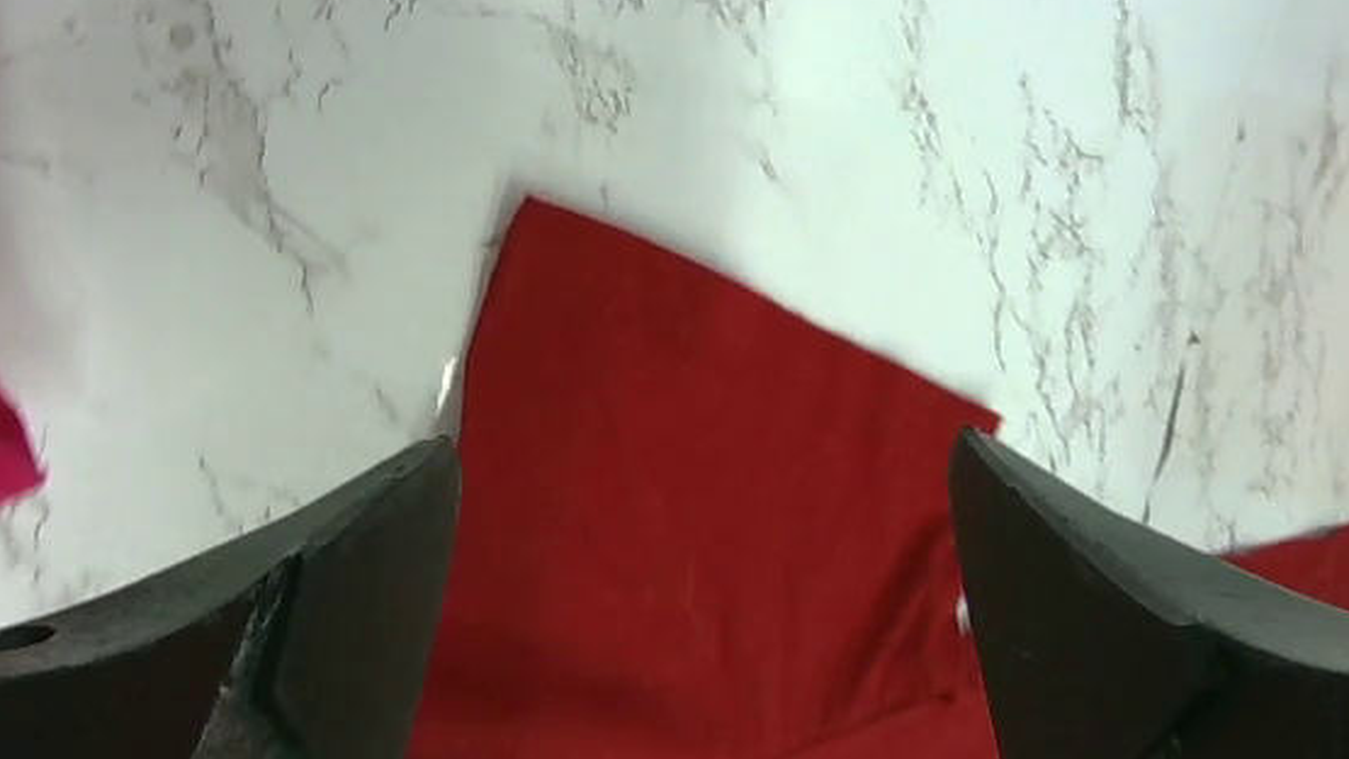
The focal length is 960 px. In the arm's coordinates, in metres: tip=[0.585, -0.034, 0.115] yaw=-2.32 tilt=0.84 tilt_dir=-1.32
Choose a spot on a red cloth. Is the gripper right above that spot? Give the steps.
Red cloth: pixel (703, 701)
Spot straight below the gripper: (495, 346)
Error right in the picture ~ 0.059 m
Error up in the picture ~ -0.116 m
Picture right, in the arm's axes = (cos(yaw), sin(yaw)) = (cos(-2.32), sin(-2.32)) = (-0.681, -0.732)
Picture up, in the arm's axes = (-sin(yaw), cos(yaw)) = (0.732, -0.681)
Move = error right * picture right + error up * picture up = 0.059 * (-0.681, -0.732) + (-0.116) * (0.732, -0.681) = (-0.125, 0.036) m
Target = tip + move = (0.585, -0.034) + (-0.125, 0.036) = (0.460, 0.002) m
Distance to move = sqrt((-0.125)**2 + 0.036**2) = 0.130 m
Lined up (within 0.02 m)? 0.130 >= 0.02, so no
